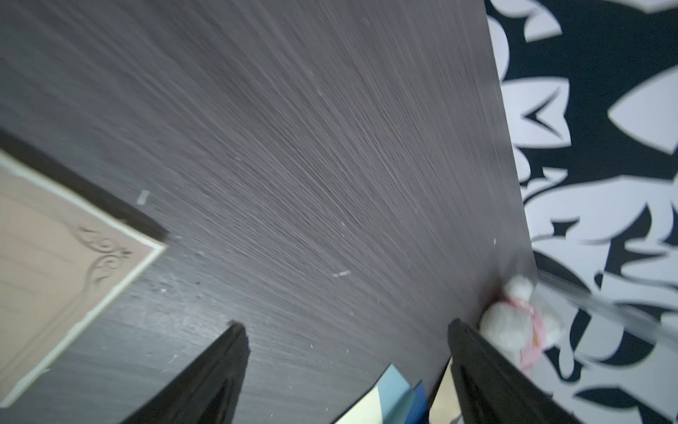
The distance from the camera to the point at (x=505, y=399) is 6.5 centimetres.
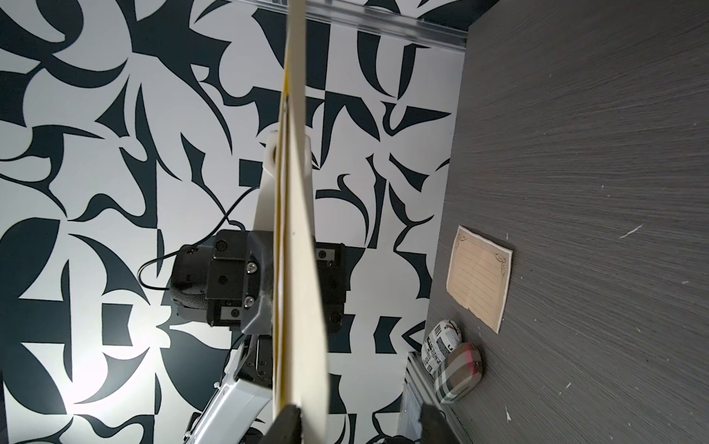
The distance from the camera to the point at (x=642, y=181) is 29.4 centimetres.
